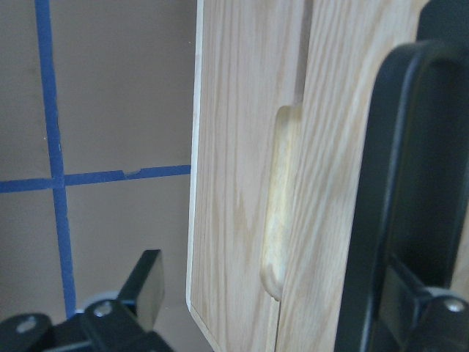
the slot cut-out distance (gripper tips) (inches) = 3
